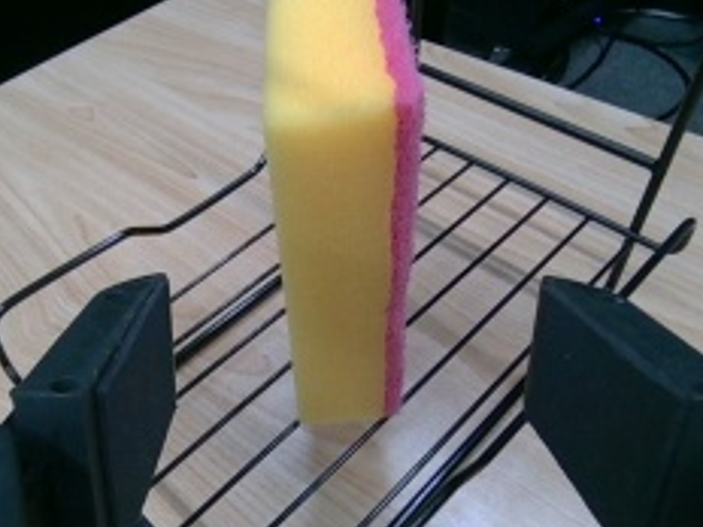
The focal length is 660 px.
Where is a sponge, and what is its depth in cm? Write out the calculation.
Pixel: (340, 77)
Edges: (271, 184), (416, 184)
Size in pixels = 416 − 271 = 145 px
Physical size ≈ 2.9 cm
Depth = focal length × physical size / size in pixels = 660 × 2.9 / 145 = 13.2 cm
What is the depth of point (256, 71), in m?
0.406
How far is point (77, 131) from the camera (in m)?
0.380
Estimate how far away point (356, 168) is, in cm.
12.6
